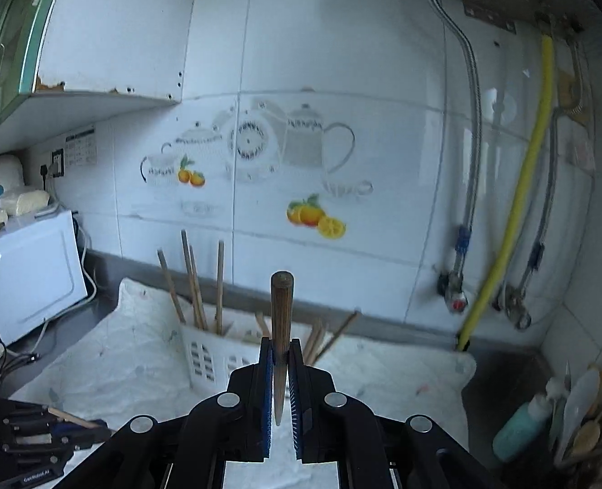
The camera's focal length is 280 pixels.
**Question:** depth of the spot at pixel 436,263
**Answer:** 42.2 centimeters

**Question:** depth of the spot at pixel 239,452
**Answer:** 5.8 centimeters

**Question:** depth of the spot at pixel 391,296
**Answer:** 46.0 centimeters

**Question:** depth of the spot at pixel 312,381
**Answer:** 8.9 centimeters

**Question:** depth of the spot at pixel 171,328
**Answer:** 53.7 centimeters

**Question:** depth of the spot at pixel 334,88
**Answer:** 38.7 centimeters

